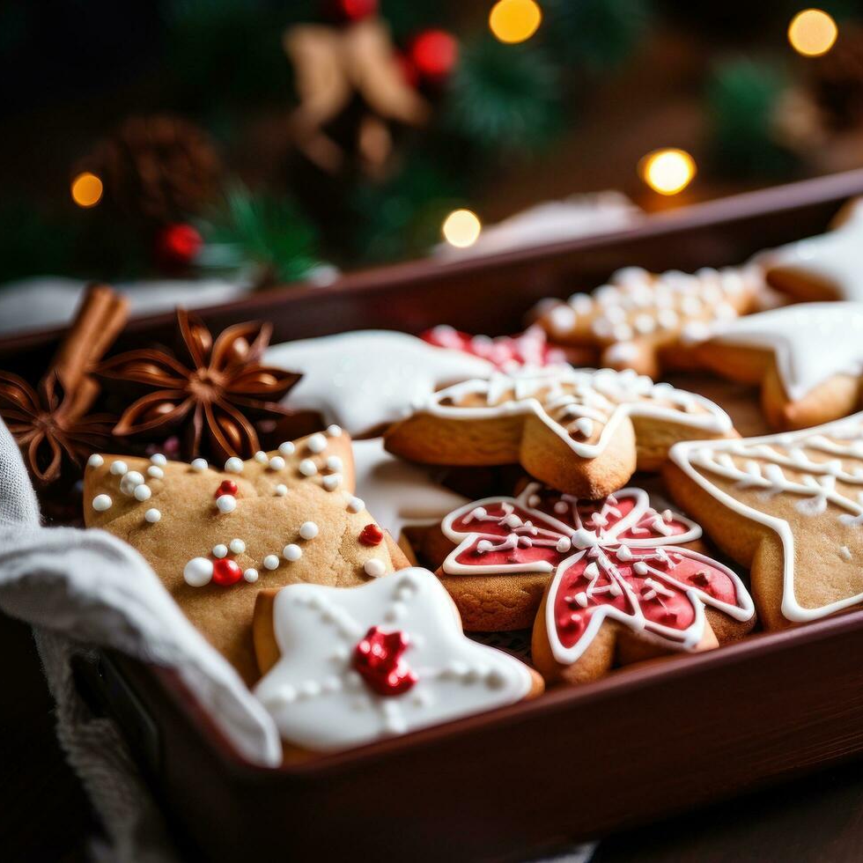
Distance of the pine cone @ 158,168 relative to the christmas cookie @ 855,507, in inches? Number only.
11
What is the true 3D distance from the star-shaped cookie @ 559,424 to the star anise @ 203,388, in inches? Number only.
3
Is the breadth of the pine cone @ 158,168 smaller than 3.5 inches? Return a boolean.
true
